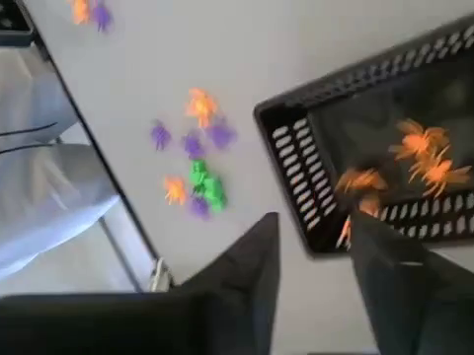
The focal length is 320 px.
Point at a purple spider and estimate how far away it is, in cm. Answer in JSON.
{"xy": [161, 136], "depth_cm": 33.0}
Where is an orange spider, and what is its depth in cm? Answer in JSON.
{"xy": [420, 141], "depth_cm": 20.8}
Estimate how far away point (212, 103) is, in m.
0.286
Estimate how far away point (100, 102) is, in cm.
36.2
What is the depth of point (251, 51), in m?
0.254
